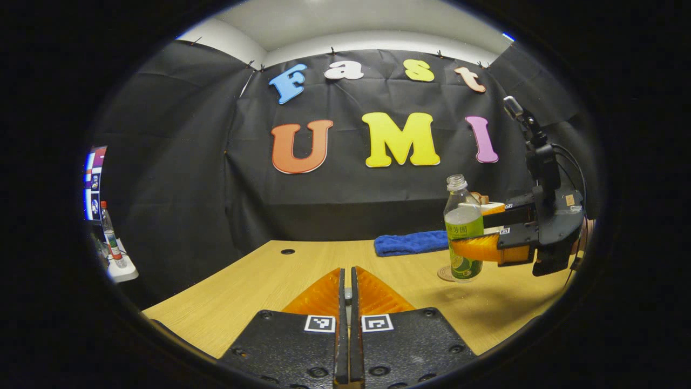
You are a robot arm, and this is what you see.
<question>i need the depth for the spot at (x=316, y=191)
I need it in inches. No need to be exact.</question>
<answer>Approximately 26 in.</answer>
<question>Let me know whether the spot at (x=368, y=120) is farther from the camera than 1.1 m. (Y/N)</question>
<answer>N.</answer>
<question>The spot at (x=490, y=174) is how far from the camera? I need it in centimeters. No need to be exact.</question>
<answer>I'd say 57 cm.</answer>
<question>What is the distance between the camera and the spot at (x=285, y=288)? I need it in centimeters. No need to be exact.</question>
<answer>It's about 30 cm away.</answer>
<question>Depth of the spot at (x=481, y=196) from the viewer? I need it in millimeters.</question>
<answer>Roughly 459 mm from the viewpoint.</answer>
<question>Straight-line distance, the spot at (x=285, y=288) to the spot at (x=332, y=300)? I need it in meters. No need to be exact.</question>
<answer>0.28 m</answer>
